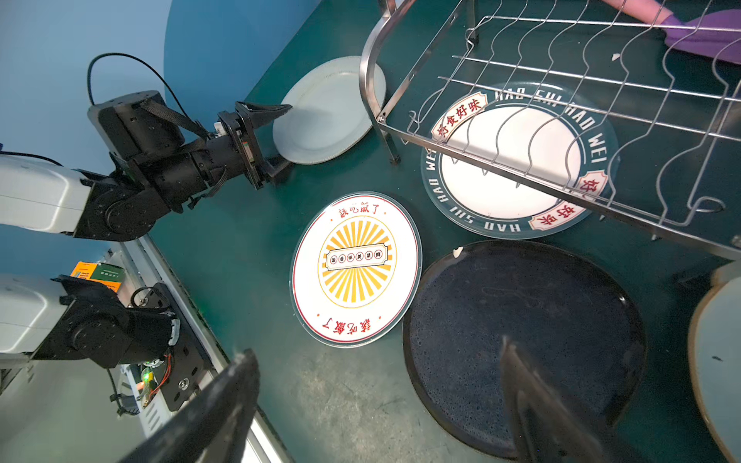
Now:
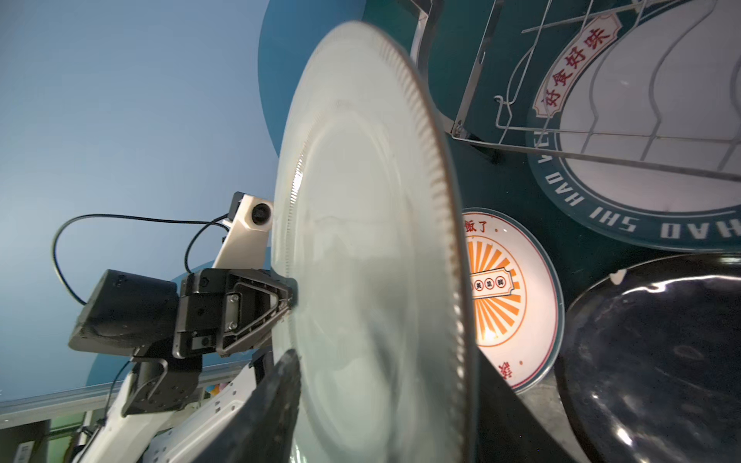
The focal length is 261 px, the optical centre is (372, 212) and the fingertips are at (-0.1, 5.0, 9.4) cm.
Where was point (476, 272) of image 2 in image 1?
[360, 246]
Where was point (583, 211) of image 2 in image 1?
[446, 206]
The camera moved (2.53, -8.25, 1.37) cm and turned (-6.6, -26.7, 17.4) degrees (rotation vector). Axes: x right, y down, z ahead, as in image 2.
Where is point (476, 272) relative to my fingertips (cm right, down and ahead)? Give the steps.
In image 1: (360, 246)
Lens distortion: small
Corrected for the turn = (360, 246) rotated by (6.6, 26.7, -17.4) degrees = (494, 200)
Shift in y = 200 - 272 = -72 px
Pixels from centre = 200 - 212 = -12 px
Depth = (focal length * move down - pixels from centre * move ahead) / shift = (261 * (-8.25) - (-12) * 1.37) / (-72) = (-2153.25 - (-16.44)) / (-72) = -2136.81 / (-72) = 29.7 cm
Right of the camera ~ 11.9 cm
Down from the camera ~ 6.5 cm
Offset = (right, down, depth) - fingertips = (11.9, 6.5, 29.7) - (-0.1, 5.0, 9.4) = (12.0, 1.5, 20.3) cm
Between the fingers? no
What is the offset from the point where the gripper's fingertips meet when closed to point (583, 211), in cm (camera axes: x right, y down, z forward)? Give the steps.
In image 1: (446, 206)
Lens distortion: small
Corrected for the turn = (446, 206) rotated by (6.6, 26.7, -17.4) degrees = (599, 118)
Shift in y = 118 - 211 = -93 px
Pixels from centre = 118 - 212 = -94 px
Depth = (focal length * move down - pixels from centre * move ahead) / shift = (261 * (-8.25) - (-94) * 1.37) / (-93) = (-2153.25 - (-128.78)) / (-93) = -2024.47 / (-93) = 21.8 cm
Right of the camera = (x - centre x) * depth / focal length = (583 - 372) * 21.8 / 261 = 17.6 cm
Down from the camera = (y - centre y) * depth / focal length = (211 - 212) * 21.8 / 261 = -0.1 cm
Offset = (right, down, depth) - fingertips = (17.6, -0.1, 21.8) - (-0.1, 5.0, 9.4) = (17.7, -5.1, 12.4) cm
Between the fingers? no
